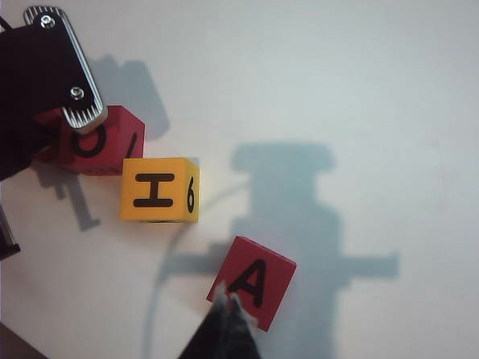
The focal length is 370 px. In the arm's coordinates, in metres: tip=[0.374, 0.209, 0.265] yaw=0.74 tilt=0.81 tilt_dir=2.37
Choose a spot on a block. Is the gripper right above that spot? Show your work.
Block: pixel (256, 282)
Spot straight below the gripper: (266, 277)
Gap right in the image ~ -0.008 m
Gap up in the image ~ -0.004 m
Image right, in the arm's axes = (cos(yaw), sin(yaw)) = (cos(0.74), sin(0.74)) = (0.738, 0.674)
Image up, in the arm's axes = (-sin(yaw), cos(yaw)) = (-0.674, 0.738)
Move = gap right * image right + gap up * image up = -0.008 * (0.738, 0.674) + (-0.004) * (-0.674, 0.738) = (-0.003, -0.008) m
Target = tip + move = (0.374, 0.209) + (-0.003, -0.008) = (0.371, 0.201) m
Distance to move = sqrt((-0.003)**2 + (-0.008)**2) = 0.009 m
Lined up (within 0.02 m)? 0.009 < 0.02, so yes
